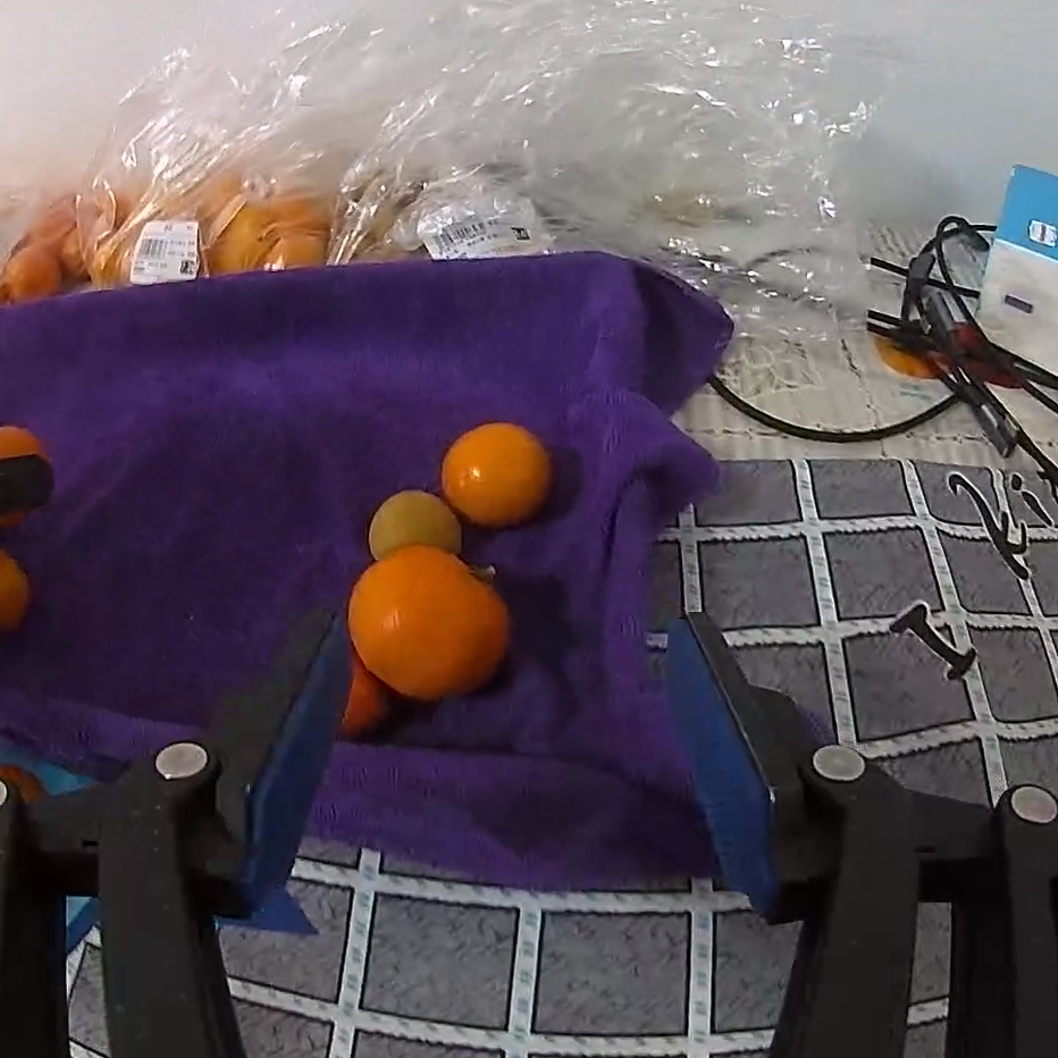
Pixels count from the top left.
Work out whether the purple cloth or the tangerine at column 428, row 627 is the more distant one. the purple cloth
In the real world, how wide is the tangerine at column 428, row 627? 4.2 cm
